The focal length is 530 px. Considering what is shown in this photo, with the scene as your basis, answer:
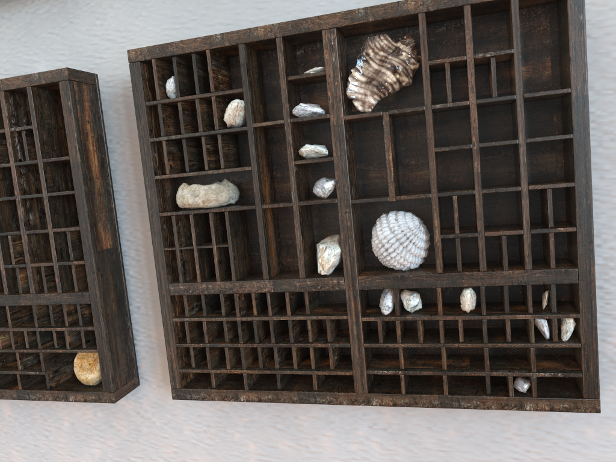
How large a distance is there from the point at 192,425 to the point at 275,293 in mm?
241

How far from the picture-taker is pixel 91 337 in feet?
2.25

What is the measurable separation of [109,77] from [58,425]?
50cm

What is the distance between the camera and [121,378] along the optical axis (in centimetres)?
69

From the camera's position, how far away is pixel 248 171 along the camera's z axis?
636 mm

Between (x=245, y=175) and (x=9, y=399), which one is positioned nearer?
(x=245, y=175)

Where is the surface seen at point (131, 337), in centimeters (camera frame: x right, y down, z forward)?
(-24, 15, 71)

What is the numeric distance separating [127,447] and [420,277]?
0.48m

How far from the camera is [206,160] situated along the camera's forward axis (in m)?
0.60

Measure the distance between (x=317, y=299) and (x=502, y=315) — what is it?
0.67ft

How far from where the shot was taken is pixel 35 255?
2.25ft

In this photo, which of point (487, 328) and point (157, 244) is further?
point (157, 244)

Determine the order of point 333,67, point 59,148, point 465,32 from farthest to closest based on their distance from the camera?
point 59,148
point 333,67
point 465,32

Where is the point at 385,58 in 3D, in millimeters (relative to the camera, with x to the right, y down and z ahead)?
(78, -170, 537)

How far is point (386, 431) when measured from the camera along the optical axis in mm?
635

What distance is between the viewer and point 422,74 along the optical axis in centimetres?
52

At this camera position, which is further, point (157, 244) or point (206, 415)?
point (206, 415)

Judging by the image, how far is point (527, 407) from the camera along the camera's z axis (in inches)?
21.0

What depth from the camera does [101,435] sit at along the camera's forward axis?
0.75 meters

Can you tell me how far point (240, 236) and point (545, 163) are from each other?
1.12 feet

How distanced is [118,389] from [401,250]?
1.33 feet

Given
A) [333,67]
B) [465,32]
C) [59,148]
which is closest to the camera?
[465,32]

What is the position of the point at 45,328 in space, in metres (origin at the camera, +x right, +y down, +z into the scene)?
(-0.34, 0.13, 0.68)
